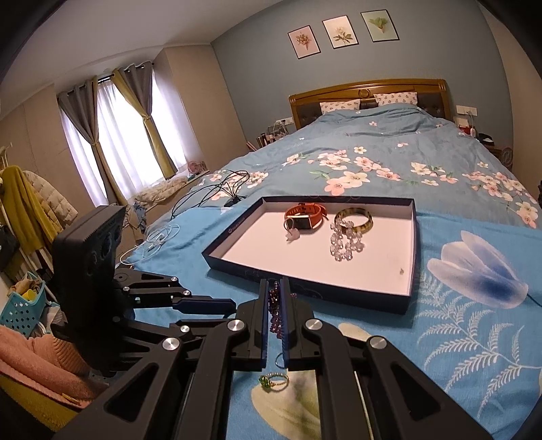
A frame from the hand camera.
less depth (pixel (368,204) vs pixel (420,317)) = pixel (420,317)
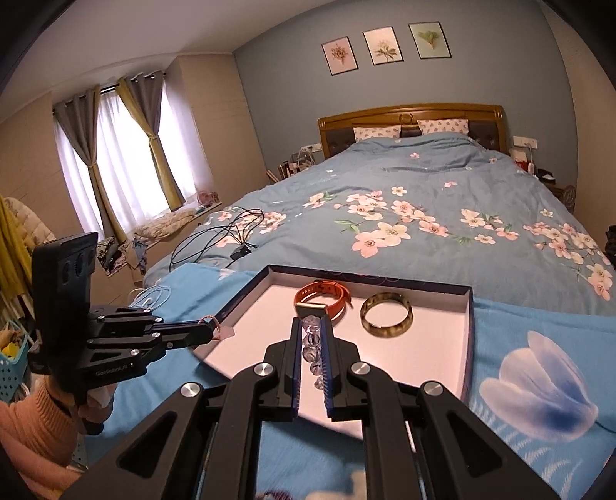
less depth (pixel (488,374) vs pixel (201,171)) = pixel (488,374)
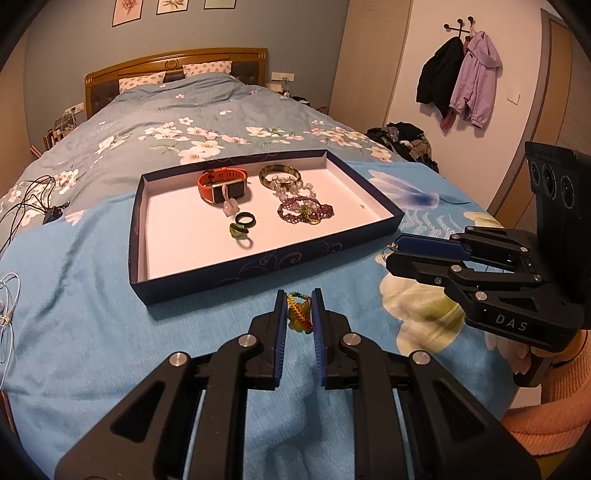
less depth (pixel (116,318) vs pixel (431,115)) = pixel (116,318)
